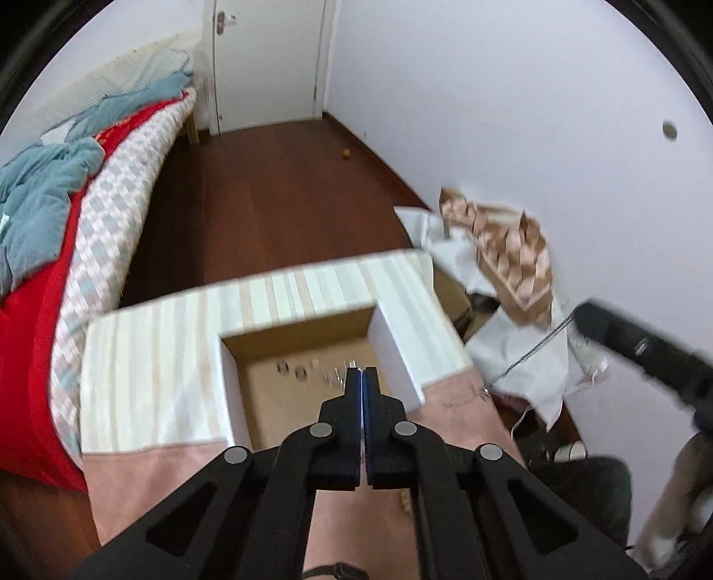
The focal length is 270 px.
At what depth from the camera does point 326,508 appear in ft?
0.749

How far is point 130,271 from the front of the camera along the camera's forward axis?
33.95 inches

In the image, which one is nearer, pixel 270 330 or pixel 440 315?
pixel 270 330

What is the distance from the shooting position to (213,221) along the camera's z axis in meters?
1.085

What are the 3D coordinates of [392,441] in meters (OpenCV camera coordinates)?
(0.011, 0.044, 0.079)

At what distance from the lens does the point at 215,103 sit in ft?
4.726

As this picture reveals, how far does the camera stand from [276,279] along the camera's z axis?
38.6cm

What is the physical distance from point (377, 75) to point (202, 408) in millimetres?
1659

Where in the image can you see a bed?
(111, 214)

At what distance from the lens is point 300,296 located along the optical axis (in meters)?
0.375

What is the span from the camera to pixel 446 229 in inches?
34.18

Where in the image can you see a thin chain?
(529,354)

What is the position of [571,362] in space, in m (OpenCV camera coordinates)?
(0.678, 0.187, 0.663)

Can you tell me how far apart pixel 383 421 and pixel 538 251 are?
82.2 centimetres

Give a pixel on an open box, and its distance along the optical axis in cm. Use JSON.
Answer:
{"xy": [395, 348], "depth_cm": 27.9}

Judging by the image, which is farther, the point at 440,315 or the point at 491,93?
the point at 491,93

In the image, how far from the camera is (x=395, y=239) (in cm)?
115.8

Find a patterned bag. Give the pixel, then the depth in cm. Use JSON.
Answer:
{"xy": [513, 250], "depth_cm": 70.1}

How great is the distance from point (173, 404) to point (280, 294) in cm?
21.0

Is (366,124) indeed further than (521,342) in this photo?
Yes

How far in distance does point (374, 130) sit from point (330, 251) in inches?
35.53
